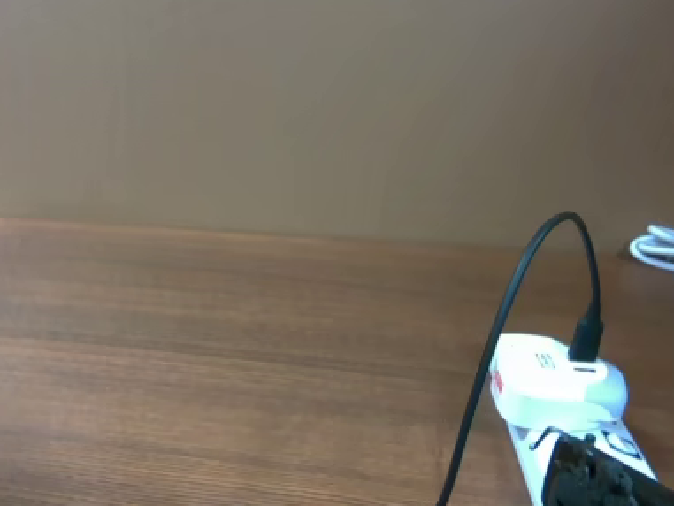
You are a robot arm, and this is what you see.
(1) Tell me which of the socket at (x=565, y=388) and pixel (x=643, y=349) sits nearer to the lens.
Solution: Closer: the socket at (x=565, y=388)
